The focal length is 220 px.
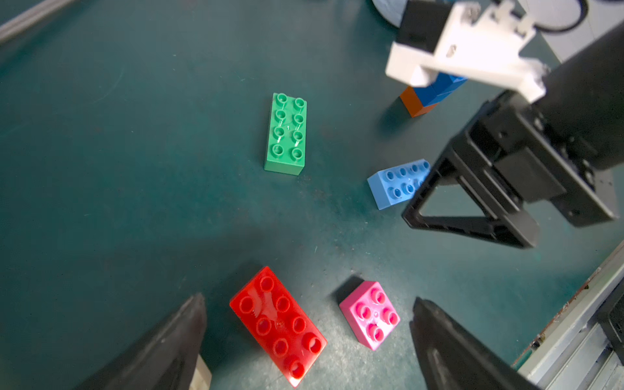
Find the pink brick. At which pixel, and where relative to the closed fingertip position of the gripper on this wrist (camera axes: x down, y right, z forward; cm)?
(370, 313), offset (3.2, 4.3, 5.9)

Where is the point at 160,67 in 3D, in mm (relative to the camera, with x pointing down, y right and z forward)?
(-98, -127, 187)

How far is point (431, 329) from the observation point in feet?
0.28

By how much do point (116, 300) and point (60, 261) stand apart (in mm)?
39

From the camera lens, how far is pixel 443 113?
28.2cm

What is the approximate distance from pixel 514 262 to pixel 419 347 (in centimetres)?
23.6

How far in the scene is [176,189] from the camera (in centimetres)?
16.1

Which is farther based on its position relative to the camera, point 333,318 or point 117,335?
point 333,318

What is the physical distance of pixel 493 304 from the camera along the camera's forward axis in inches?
8.53

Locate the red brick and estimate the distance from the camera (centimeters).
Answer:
[278,324], 13.8 centimeters

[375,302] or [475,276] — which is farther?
[475,276]

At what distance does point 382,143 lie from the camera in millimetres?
236

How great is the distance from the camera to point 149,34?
0.633 feet

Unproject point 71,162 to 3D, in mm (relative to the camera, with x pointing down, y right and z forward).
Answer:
(-17, -161, 147)

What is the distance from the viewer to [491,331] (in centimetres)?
20.6

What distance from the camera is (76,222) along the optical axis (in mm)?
138

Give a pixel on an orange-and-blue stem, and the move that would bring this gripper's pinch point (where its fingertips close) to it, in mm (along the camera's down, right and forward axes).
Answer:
(429,94), offset (-148, 132, 144)

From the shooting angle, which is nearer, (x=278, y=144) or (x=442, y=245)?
(x=278, y=144)

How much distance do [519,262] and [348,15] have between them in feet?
1.13

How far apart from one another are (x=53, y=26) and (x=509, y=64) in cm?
31.7
